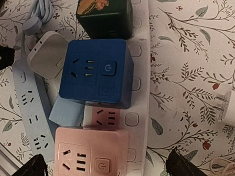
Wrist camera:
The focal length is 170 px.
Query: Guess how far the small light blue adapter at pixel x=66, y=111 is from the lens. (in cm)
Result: 20.9 centimetres
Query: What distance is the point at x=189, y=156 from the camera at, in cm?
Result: 19.4 centimetres
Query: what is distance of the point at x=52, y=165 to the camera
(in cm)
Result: 22.3 centimetres
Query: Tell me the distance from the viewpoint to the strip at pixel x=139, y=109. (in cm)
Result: 19.0 centimetres
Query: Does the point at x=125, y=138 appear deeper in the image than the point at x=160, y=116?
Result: nope
